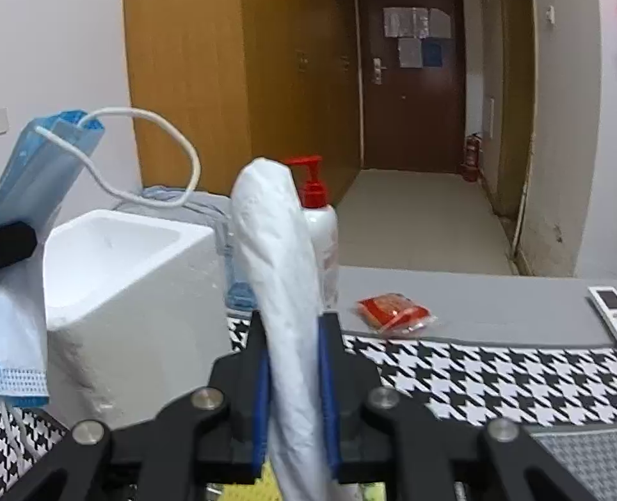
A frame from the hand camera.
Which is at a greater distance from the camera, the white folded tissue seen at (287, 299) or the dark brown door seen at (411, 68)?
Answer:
dark brown door
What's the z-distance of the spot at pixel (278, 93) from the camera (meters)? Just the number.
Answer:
1.672
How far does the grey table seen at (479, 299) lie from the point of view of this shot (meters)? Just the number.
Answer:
0.486
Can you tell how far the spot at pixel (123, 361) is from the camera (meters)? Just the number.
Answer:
0.250
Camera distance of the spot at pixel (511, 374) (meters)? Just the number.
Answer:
0.358
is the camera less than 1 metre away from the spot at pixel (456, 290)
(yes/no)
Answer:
Yes.
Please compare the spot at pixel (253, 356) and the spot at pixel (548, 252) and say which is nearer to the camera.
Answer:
spot at pixel (253, 356)
